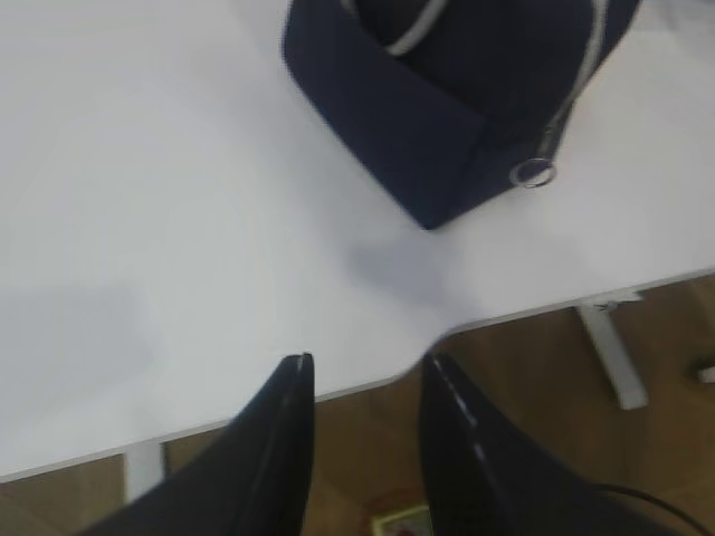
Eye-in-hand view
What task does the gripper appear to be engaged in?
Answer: Possibly approaching or handling a bag on a table
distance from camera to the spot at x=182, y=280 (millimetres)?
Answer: 394 millimetres
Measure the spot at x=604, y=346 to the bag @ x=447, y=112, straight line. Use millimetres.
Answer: 1086 millimetres
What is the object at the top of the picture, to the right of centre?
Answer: A fabric bag with handles
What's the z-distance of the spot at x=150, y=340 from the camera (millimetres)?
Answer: 370 millimetres
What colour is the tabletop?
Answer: The tabletop is white.
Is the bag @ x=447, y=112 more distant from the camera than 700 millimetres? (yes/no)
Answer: No
